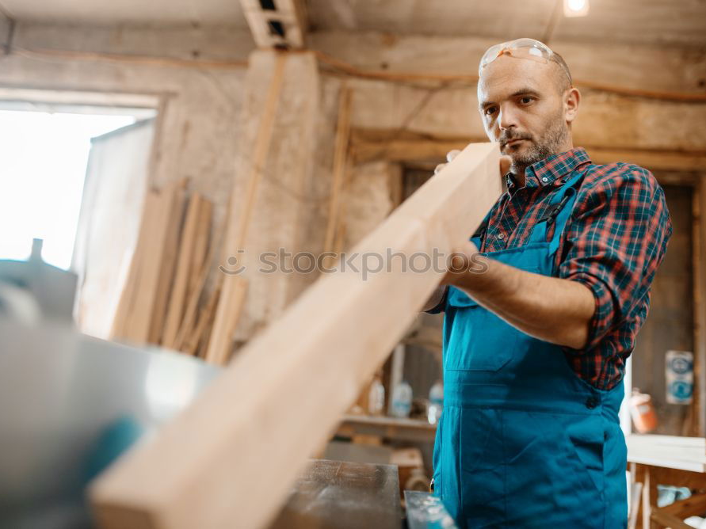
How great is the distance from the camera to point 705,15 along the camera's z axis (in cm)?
434

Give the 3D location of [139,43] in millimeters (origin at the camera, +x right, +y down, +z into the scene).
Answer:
(-1968, -2029, 5158)

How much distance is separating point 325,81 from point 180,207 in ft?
5.33

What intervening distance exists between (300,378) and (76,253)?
5445 mm

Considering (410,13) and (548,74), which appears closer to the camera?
(548,74)

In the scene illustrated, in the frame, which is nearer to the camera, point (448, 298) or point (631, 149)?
point (448, 298)

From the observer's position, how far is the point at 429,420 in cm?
412

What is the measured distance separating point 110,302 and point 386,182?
261 cm

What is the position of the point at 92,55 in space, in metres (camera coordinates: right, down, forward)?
(-2.38, -1.91, 5.13)

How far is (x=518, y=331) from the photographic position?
1285mm

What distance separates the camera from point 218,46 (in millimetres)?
5067

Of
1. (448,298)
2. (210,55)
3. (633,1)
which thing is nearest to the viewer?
(448,298)

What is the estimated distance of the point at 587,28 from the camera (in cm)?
456

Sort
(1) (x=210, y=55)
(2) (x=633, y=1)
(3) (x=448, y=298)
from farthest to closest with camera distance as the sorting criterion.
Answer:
(1) (x=210, y=55), (2) (x=633, y=1), (3) (x=448, y=298)

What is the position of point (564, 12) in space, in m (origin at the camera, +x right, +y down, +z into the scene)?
(1.60, -1.91, 4.25)

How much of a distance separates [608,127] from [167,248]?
370 cm

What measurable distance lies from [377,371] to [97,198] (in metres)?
3.19

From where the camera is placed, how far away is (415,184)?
191 inches

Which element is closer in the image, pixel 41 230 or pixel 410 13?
pixel 410 13

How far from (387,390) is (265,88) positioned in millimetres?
2665

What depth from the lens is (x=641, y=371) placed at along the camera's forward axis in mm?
4483

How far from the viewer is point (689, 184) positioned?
4686 mm

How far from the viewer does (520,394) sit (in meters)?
1.25
